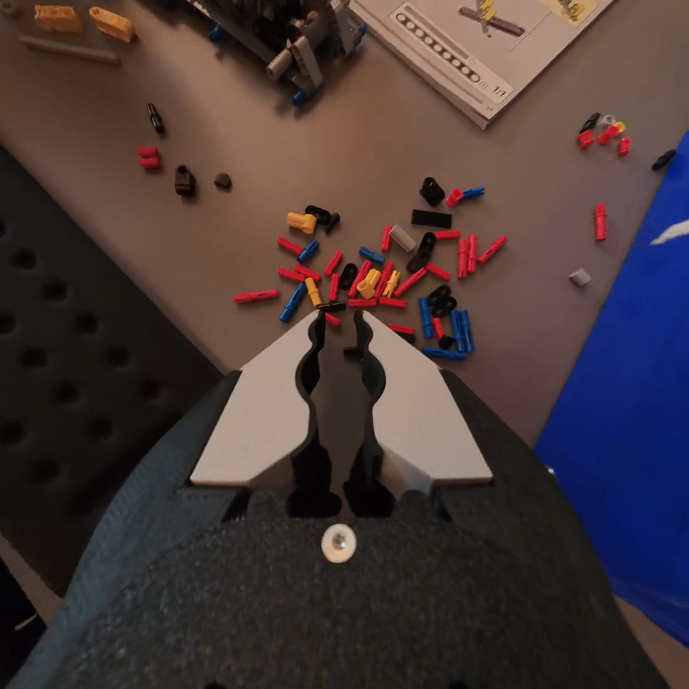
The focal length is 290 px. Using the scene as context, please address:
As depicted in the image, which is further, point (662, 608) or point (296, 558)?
point (662, 608)

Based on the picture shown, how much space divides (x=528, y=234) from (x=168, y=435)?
212mm

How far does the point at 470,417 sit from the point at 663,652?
20.5 centimetres

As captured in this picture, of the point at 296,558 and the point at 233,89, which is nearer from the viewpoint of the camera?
the point at 296,558

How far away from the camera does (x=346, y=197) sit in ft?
0.575

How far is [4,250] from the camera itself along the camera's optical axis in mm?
135

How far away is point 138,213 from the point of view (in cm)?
16.4

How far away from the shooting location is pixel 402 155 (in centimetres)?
18.2

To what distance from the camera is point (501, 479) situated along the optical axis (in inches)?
2.49

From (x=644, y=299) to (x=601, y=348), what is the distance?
1.17 inches

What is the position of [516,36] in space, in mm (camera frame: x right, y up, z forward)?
(118, 212, 199)

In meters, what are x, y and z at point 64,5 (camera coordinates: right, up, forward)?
(-0.174, 0.211, 0.180)

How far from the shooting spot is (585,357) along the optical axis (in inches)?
6.42

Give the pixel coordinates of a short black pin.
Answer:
(331,305)

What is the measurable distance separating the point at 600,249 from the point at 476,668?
22.7 centimetres

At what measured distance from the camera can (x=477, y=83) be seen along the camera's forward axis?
19.0 cm

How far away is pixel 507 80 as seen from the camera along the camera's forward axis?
19.2cm

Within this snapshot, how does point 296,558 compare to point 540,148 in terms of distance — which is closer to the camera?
point 296,558
